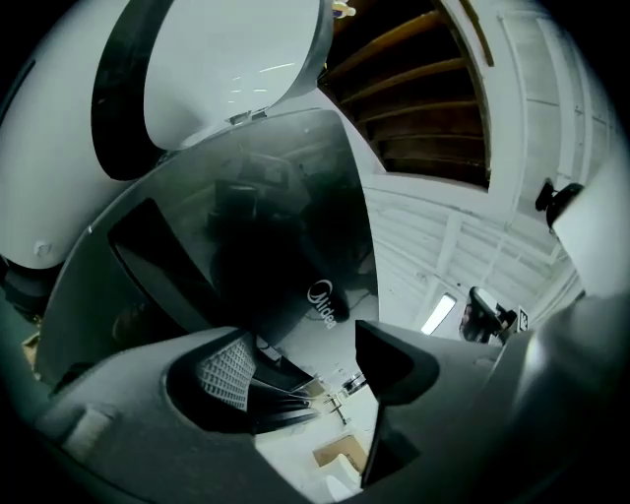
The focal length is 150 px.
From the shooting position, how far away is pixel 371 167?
1764mm

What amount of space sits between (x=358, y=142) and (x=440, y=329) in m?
3.44

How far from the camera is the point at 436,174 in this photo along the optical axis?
1243mm

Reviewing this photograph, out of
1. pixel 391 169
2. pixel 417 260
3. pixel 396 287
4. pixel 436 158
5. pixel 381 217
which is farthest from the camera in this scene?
pixel 396 287

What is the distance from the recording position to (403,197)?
64.15 inches

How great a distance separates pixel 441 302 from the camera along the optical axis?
1588 mm

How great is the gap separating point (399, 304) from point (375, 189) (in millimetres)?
2864

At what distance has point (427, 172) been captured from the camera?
132.7 cm

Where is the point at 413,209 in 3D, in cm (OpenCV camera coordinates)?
(143.0, -58.3, 183.8)

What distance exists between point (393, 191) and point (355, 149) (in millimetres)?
723

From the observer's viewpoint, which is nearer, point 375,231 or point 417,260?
point 417,260

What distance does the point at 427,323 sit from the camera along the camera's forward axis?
1990 millimetres

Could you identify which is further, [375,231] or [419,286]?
[375,231]

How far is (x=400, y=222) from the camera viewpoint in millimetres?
2206

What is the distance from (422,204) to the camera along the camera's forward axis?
142.3 cm

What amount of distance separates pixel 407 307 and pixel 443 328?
100.8 centimetres

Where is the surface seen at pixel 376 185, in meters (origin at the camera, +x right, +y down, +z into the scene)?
(0.909, -0.930, 1.944)

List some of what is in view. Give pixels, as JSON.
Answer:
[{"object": "brand logo", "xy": [324, 303]}]
